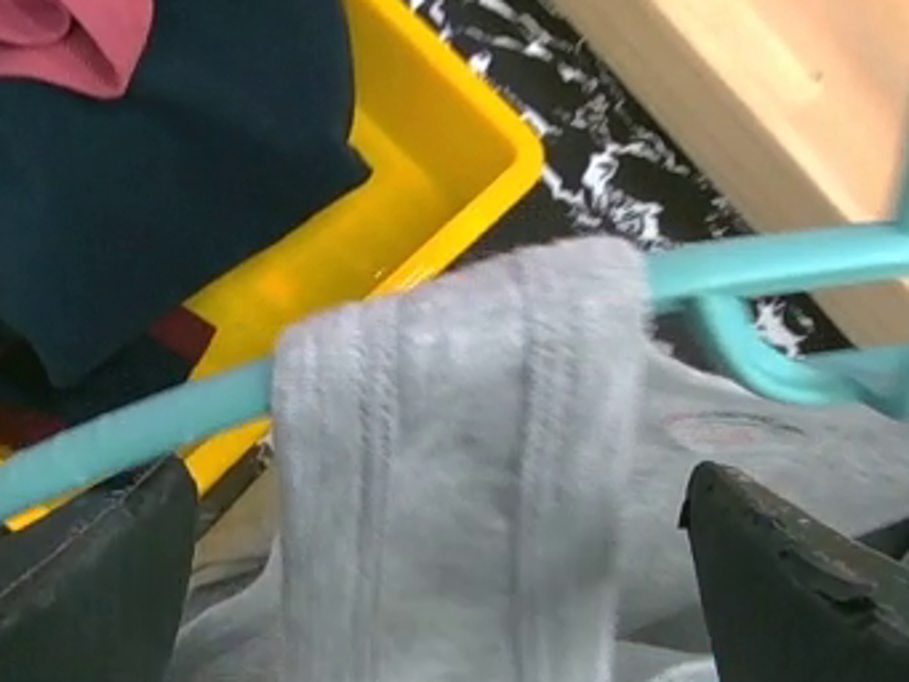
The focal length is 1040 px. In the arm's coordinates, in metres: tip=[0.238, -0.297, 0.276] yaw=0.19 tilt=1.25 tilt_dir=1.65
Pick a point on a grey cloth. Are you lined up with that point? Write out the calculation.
Grey cloth: pixel (446, 464)
Spot straight below the gripper: (446, 482)
Offset right in the picture: about -0.005 m
Offset up in the picture: about -0.002 m
Picture right, in the arm's axes = (cos(yaw), sin(yaw)) = (cos(0.19), sin(0.19)) = (0.982, 0.189)
Picture up, in the arm's axes = (-sin(yaw), cos(yaw)) = (-0.189, 0.982)
Move = offset right * picture right + offset up * picture up = -0.005 * (0.982, 0.189) + (-0.002) * (-0.189, 0.982) = (-0.005, -0.003) m
Target = tip + move = (0.238, -0.297) + (-0.005, -0.003) = (0.233, -0.300) m
Length of the move = sqrt((-0.005)^2 + (-0.003)^2) = 0.006 m
Lined up (within 0.02 m)? 0.006 < 0.02, so yes
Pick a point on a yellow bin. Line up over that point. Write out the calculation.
Yellow bin: pixel (451, 153)
Spot straight below the gripper: (446, 482)
Offset right in the picture: about 0.072 m
Offset up in the picture: about 0.205 m
Picture right, in the arm's axes = (cos(yaw), sin(yaw)) = (cos(0.19), sin(0.19)) = (0.982, 0.189)
Picture up, in the arm's axes = (-sin(yaw), cos(yaw)) = (-0.189, 0.982)
Move = offset right * picture right + offset up * picture up = 0.072 * (0.982, 0.189) + 0.205 * (-0.189, 0.982) = (0.032, 0.215) m
Target = tip + move = (0.238, -0.297) + (0.032, 0.215) = (0.270, -0.082) m
Length of the move = sqrt(0.032^2 + 0.215^2) = 0.217 m
Lined up already (within 0.02 m)? 0.217 >= 0.02, so no
